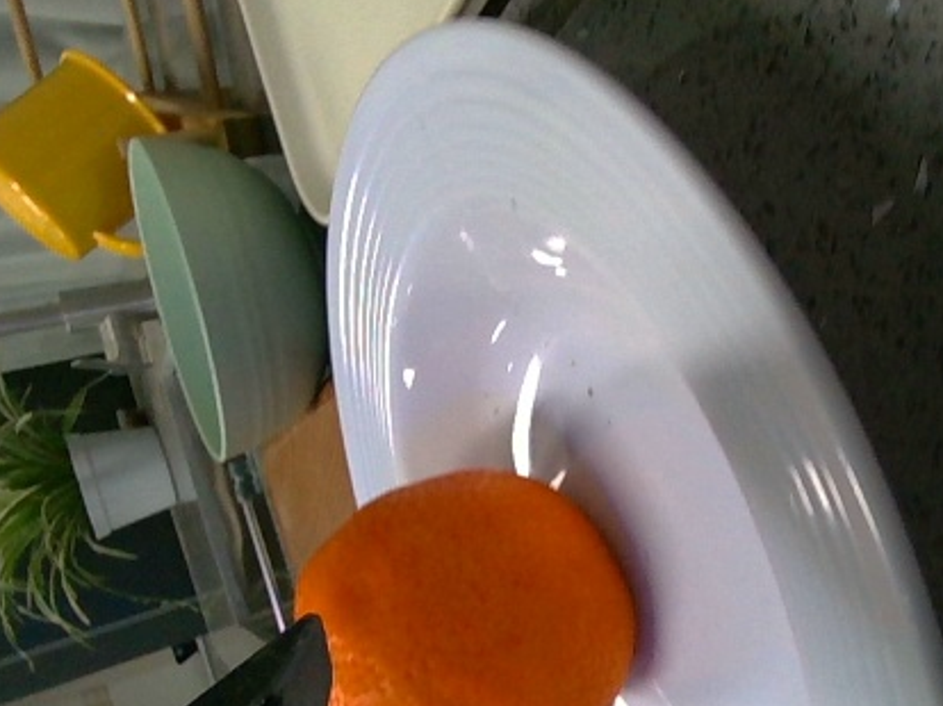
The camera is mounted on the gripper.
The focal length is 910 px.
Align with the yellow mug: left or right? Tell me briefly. That's left.
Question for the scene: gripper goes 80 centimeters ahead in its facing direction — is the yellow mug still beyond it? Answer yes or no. No
